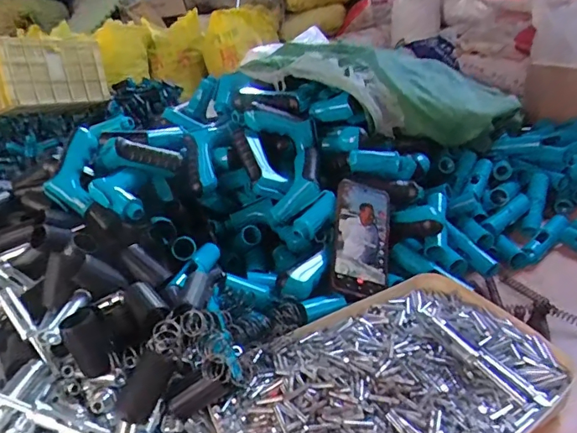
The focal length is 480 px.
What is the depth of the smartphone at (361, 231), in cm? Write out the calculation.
Opposite edges: (366, 185), (358, 298)
Real span across the line of sight ≈ 15.4 cm
Span in the image = sqrt((366 - 358)^2 + (298 - 185)^2) = 113 px
Distance from the camera = focal length * real span / span in the image = 480 * 15.4 / 113 = 65.4 cm
